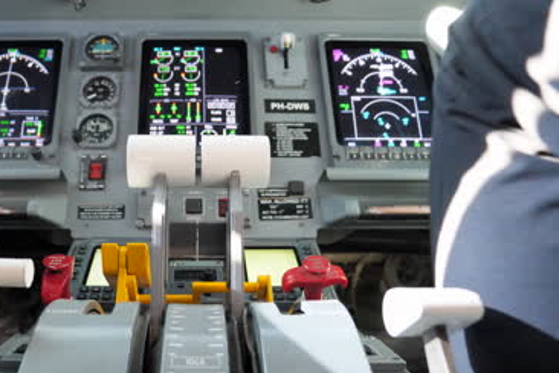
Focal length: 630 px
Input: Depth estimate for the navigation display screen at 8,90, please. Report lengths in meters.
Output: ~1.029 m
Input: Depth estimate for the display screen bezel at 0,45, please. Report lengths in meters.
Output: ~1.066 m
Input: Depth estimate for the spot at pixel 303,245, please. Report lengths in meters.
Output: ~0.903 m
